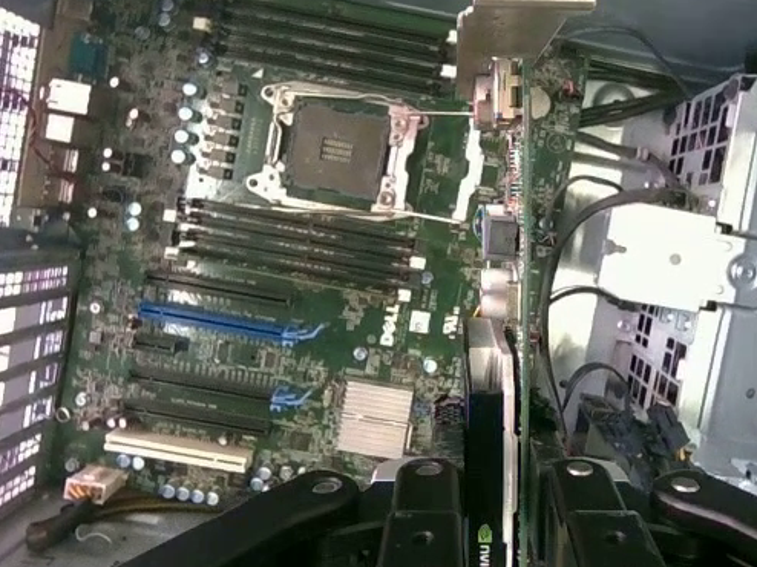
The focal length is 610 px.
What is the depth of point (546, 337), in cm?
37.3
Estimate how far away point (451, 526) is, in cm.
8.6
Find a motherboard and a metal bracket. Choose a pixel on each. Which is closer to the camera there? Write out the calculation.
Motherboard: at (293, 215), depth ≈ 36.9 cm
Metal bracket: at (671, 258), depth ≈ 29.9 cm
Depths: 29.9 < 36.9
Answer: metal bracket
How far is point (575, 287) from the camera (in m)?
0.385
